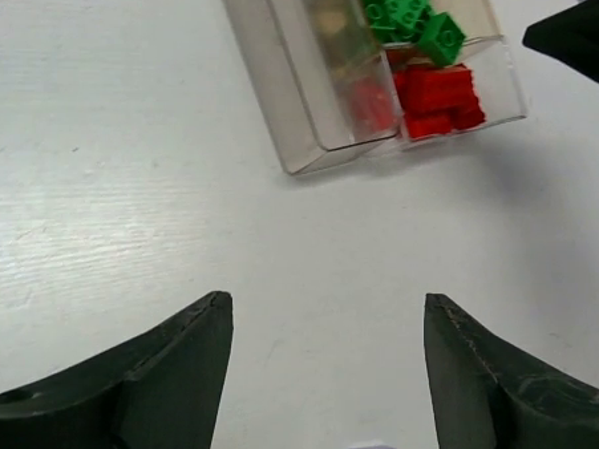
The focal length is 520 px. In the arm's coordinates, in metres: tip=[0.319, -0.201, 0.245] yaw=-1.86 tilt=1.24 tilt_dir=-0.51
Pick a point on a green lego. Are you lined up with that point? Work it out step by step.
Green lego: at (441, 40)
Going straight down, the gripper lands at: (143, 356)
Gap right in the image ≈ 0.195 m
Gap up in the image ≈ 0.269 m
Image right, in the arm's axes = (cos(yaw), sin(yaw)) = (cos(-1.86), sin(-1.86)) = (-0.285, -0.958)
Image up, in the arm's axes = (-sin(yaw), cos(yaw)) = (0.958, -0.285)
Move = gap right * image right + gap up * image up = 0.195 * (-0.285, -0.958) + 0.269 * (0.958, -0.285) = (0.202, -0.263) m
Target = tip + move = (0.319, -0.201) + (0.202, -0.263) = (0.521, -0.464) m
Distance to move = sqrt(0.202^2 + (-0.263)^2) = 0.332 m
Lined up (within 0.02 m)? 0.332 >= 0.02, so no
